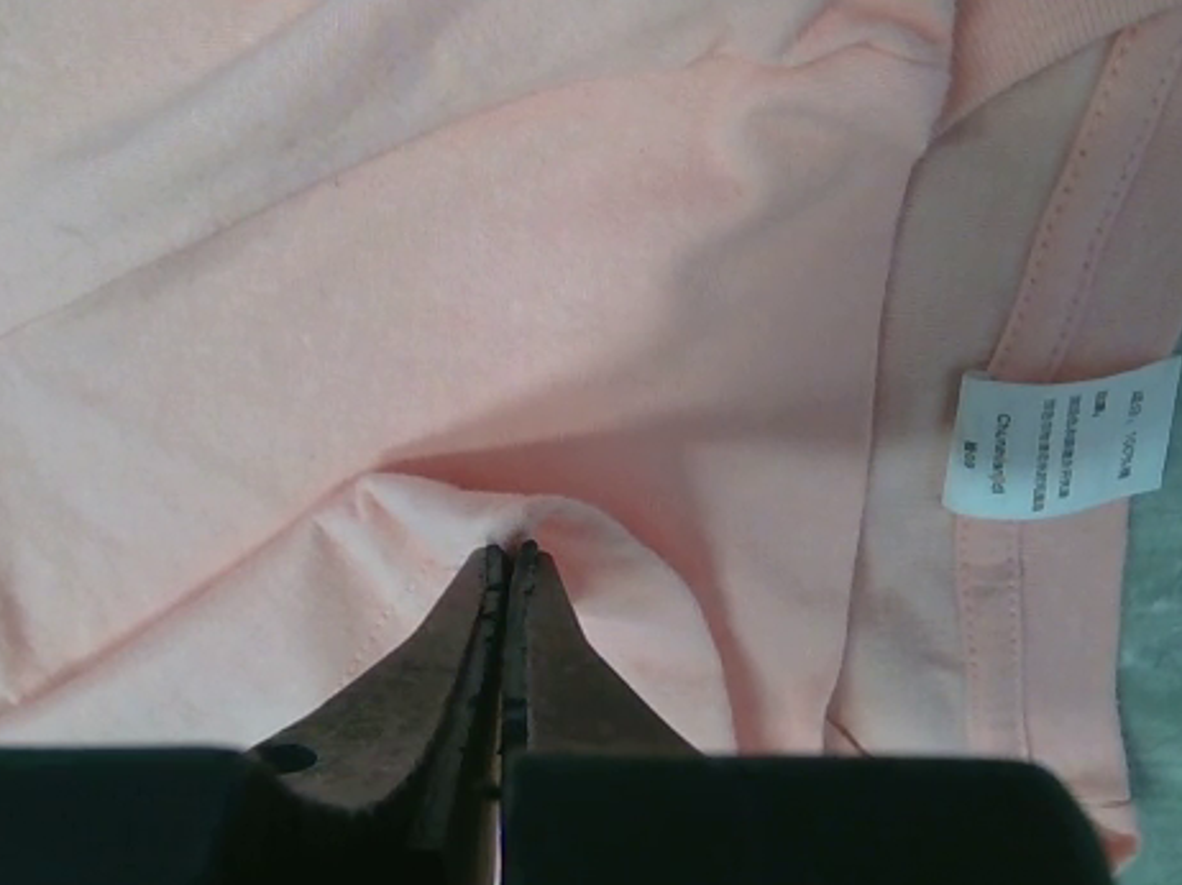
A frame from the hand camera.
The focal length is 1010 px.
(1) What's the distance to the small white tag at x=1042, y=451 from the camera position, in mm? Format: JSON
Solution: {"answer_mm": 164}
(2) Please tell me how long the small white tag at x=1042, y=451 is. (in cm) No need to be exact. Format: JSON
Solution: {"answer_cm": 3}
